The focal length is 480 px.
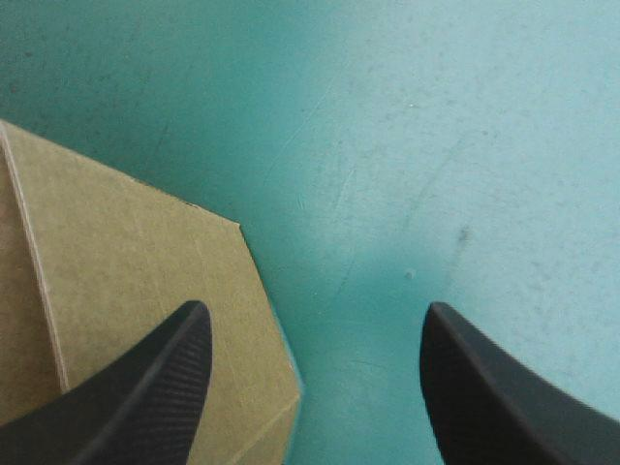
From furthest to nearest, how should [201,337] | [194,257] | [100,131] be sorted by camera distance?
[100,131] > [194,257] > [201,337]

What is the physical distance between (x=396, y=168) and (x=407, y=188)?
13 mm

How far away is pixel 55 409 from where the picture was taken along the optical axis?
0.241 feet

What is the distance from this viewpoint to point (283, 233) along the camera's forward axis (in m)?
0.286

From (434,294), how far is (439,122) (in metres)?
0.098

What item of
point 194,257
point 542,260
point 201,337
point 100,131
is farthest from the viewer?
point 100,131

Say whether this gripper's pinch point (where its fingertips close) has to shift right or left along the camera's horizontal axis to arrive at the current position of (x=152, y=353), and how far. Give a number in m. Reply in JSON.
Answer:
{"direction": "left", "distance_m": 0.031}

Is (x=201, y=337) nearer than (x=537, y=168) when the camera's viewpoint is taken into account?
Yes

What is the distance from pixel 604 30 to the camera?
0.264 metres

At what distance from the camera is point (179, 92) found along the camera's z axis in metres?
0.306

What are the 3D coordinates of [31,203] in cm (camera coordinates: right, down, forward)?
(-7.2, -0.2, 12.6)

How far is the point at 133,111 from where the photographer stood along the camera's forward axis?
311 millimetres

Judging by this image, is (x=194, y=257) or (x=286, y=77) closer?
(x=194, y=257)

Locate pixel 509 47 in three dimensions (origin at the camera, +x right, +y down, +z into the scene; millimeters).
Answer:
(113, -92, 273)

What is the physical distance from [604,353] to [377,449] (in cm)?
13.0

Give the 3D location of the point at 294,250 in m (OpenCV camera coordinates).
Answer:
(-0.008, 0.024, 0.284)

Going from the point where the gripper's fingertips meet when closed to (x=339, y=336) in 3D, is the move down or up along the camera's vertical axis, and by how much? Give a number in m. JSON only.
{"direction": "down", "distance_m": 0.040}

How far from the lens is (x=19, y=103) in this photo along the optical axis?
0.326 metres

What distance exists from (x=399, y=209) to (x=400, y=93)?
6.9cm

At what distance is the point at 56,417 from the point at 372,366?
0.721ft

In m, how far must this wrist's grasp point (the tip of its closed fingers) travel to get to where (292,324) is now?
0.162

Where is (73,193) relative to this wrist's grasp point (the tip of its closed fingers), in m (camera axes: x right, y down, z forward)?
(-0.072, -0.037, 0.023)

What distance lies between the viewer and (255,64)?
29.9 cm

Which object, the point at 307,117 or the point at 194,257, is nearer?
the point at 194,257

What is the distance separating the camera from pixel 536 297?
258mm

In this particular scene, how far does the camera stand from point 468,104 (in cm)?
27.4

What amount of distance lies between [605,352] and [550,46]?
166 millimetres
